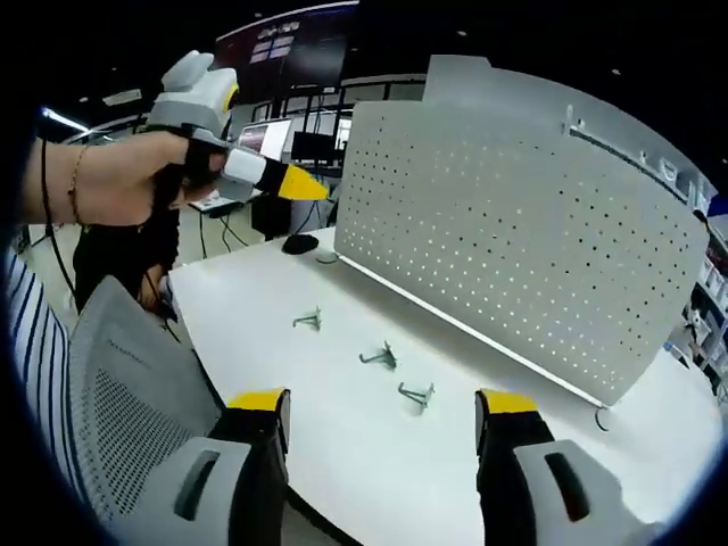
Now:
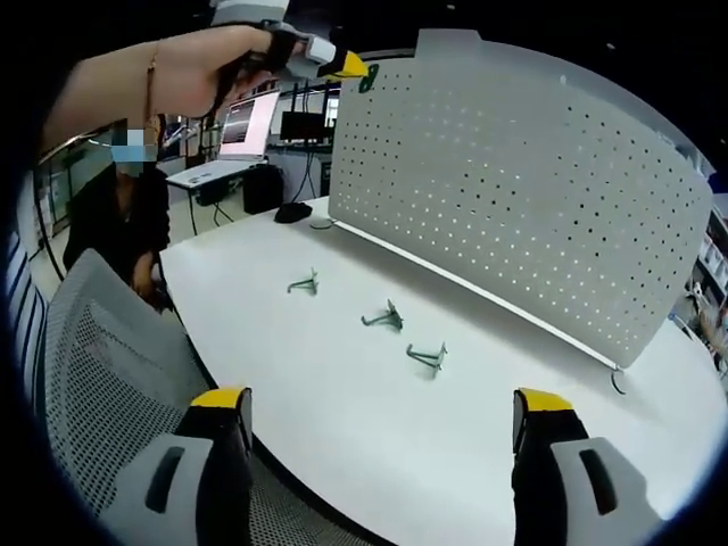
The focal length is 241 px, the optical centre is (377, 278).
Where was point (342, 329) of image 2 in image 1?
[341, 365]
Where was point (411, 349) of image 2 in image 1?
[402, 387]
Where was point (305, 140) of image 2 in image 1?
[315, 161]
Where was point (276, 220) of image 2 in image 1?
[284, 250]
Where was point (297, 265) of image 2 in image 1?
[302, 300]
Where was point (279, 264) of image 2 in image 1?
[285, 297]
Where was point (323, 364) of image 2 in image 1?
[323, 397]
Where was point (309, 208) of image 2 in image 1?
[316, 240]
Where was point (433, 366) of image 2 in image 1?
[421, 404]
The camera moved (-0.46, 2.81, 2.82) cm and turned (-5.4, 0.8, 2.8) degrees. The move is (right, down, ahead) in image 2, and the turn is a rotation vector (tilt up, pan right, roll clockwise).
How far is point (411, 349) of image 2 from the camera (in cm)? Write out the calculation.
In image 1: (402, 387)
Lens distortion: too large to triangulate
Depth by eye ≈ 27.1 cm
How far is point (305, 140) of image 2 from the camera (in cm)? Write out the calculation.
In image 1: (315, 161)
Lens distortion: too large to triangulate
Depth by eye ≈ 251.3 cm
